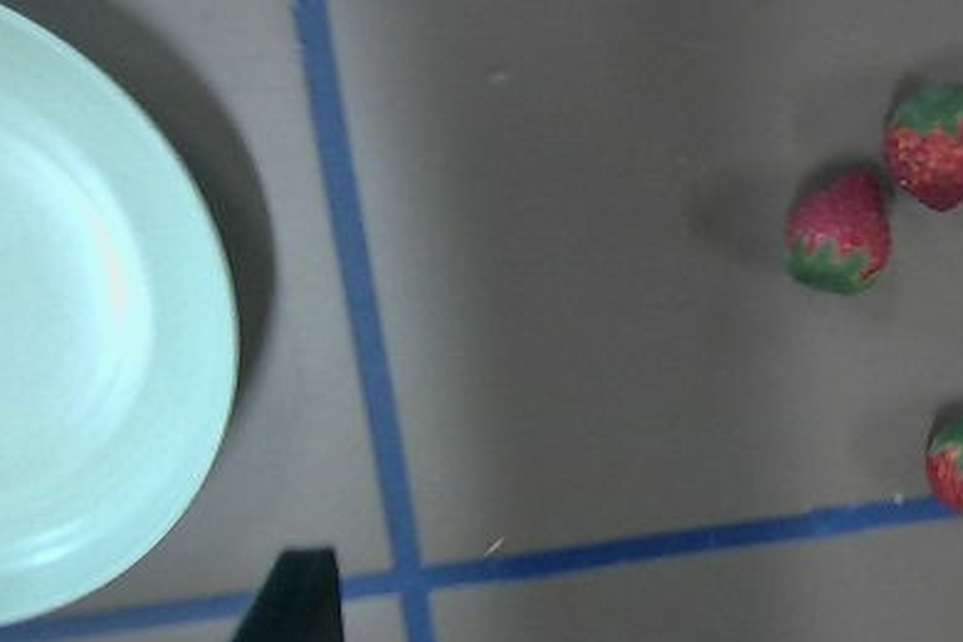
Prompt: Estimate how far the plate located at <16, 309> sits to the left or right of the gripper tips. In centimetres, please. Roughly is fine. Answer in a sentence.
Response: Lining my fingers up with the plate located at <16, 309> takes a sideways move of 19 centimetres to the left.

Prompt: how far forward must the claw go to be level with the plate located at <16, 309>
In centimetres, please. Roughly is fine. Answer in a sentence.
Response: The gripper's remaining advance to be level with the plate located at <16, 309> is 18 centimetres.

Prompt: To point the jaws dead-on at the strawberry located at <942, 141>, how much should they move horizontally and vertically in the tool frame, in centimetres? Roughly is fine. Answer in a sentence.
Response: In the gripper frame, pointing the fingers straight at the strawberry located at <942, 141> calls for a shift of 8 centimetres to the right and 5 centimetres up.

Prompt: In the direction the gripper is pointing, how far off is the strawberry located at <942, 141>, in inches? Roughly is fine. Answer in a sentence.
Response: Counting only the direction the gripper points, the strawberry located at <942, 141> is ahead of the jaw tips by 7 inches.

